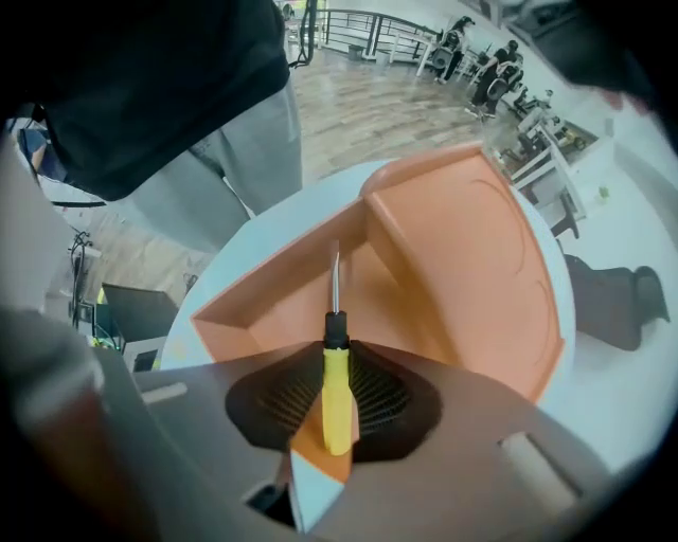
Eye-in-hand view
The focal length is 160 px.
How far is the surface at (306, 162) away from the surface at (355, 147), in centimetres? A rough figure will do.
39 cm
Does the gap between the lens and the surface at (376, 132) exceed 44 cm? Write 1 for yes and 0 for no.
1
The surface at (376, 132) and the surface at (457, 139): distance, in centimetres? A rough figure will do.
Roughly 83 cm in a straight line.
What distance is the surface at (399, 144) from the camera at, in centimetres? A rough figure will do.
105 cm.
